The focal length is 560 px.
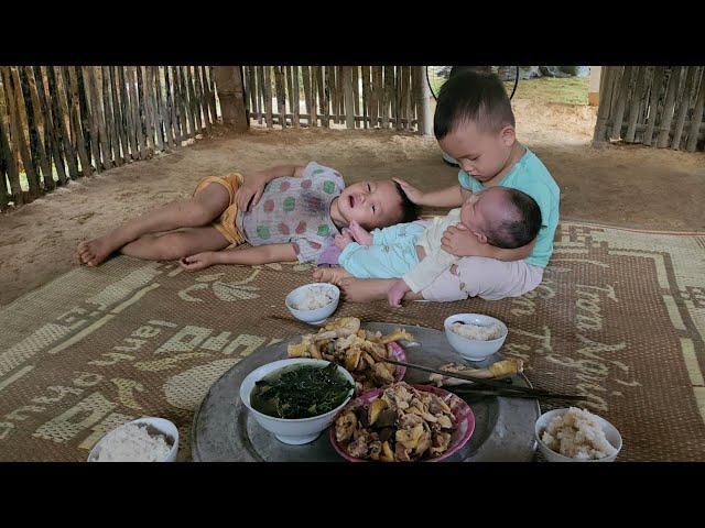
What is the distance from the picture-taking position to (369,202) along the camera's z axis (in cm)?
311

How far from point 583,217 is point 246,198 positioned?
2.41 metres

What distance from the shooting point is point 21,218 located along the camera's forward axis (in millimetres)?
4180

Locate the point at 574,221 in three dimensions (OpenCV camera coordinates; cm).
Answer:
(147, -28, 369)

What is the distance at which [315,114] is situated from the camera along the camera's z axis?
711cm

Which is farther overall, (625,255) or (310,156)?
(310,156)

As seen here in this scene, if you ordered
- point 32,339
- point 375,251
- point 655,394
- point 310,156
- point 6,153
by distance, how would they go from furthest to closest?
point 310,156 > point 6,153 > point 375,251 > point 32,339 > point 655,394

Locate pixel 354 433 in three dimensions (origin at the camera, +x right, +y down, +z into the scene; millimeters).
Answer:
(4, 458, 1500)

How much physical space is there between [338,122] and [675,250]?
4.68 m

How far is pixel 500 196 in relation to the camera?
2387 mm

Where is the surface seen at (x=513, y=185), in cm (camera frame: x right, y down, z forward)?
(75, -37, 261)

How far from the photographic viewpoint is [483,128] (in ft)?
8.09

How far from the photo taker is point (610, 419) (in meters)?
1.94

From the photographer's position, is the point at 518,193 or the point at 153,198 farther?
the point at 153,198

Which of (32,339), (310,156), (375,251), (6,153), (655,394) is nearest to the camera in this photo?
(655,394)

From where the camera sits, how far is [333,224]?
3.26m

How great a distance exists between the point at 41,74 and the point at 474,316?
4218 millimetres

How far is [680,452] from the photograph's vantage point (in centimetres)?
179

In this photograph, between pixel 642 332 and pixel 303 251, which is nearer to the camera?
pixel 642 332

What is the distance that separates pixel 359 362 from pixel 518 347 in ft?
2.79

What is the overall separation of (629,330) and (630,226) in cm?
147

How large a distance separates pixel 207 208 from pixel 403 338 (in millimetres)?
1737

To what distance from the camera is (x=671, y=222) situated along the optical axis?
393 centimetres
